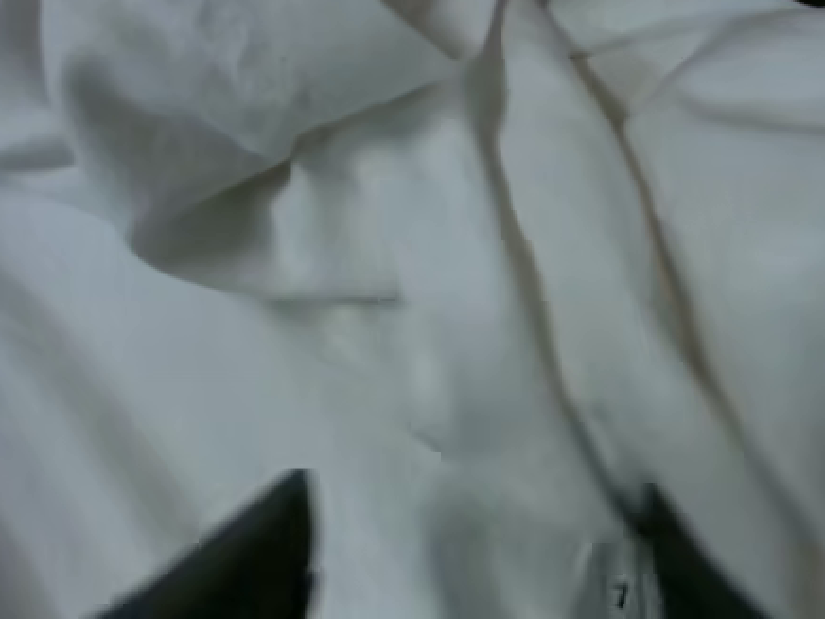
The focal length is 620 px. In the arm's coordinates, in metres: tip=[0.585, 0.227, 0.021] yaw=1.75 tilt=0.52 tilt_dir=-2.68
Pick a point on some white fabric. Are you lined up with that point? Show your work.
White fabric: at (456, 231)
Spot straight below the gripper: (512, 468)
Error right in the image ≈ -0.010 m
Error up in the image ≈ 0.045 m
Image right, in the arm's axes = (cos(yaw), sin(yaw)) = (cos(1.75), sin(1.75)) = (-0.178, 0.984)
Image up, in the arm's axes = (-sin(yaw), cos(yaw)) = (-0.984, -0.178)
Move = error right · image right + error up · image up = -0.010 · (-0.178, 0.984) + 0.045 · (-0.984, -0.178) = (-0.043, -0.018) m
New position = tip + move = (0.585, 0.227) + (-0.043, -0.018) = (0.542, 0.209) m
Distance to move = √((-0.043)² + (-0.018)²) = 0.047 m
Lined up (within 0.02 m)? 0.047 ≥ 0.02, so no
